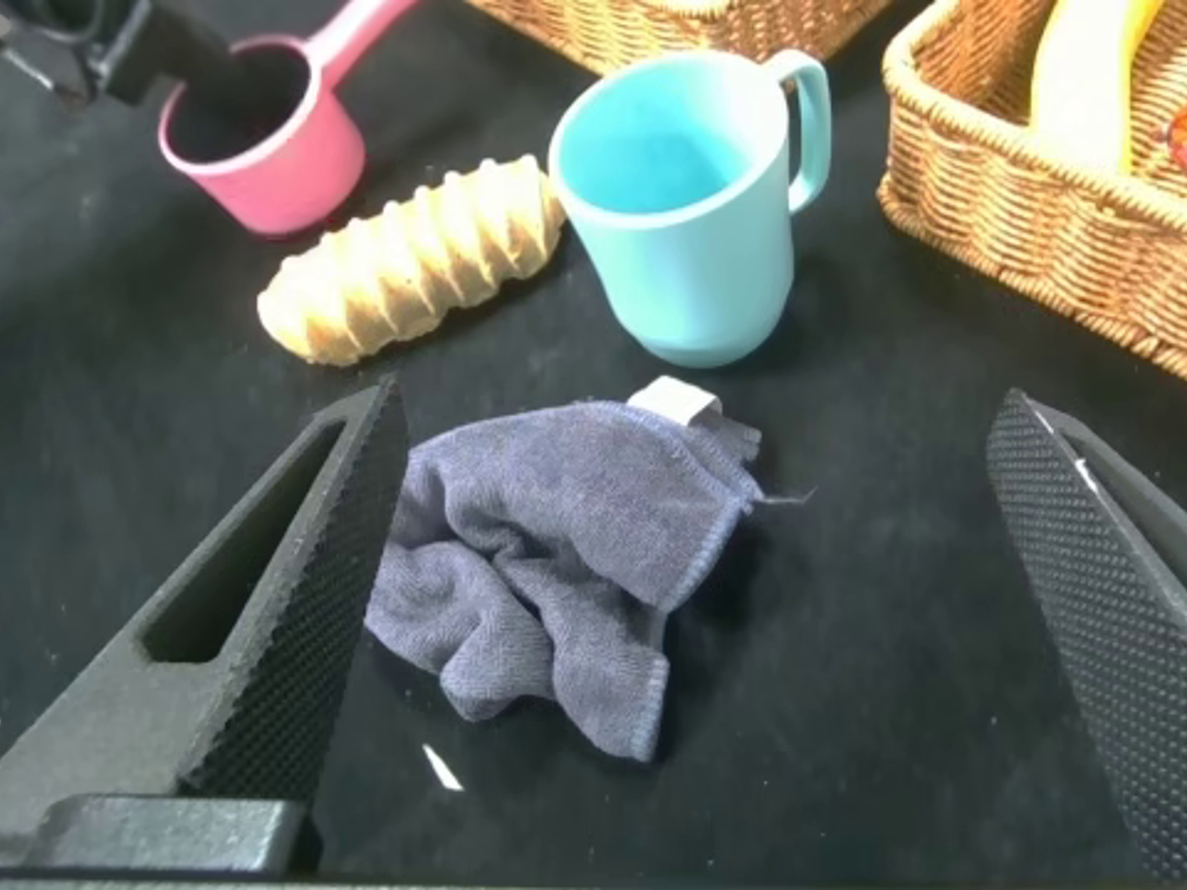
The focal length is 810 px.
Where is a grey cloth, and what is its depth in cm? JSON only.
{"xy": [557, 569], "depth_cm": 26.6}
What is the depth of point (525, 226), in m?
0.352
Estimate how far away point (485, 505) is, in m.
0.259
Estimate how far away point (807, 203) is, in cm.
35.2
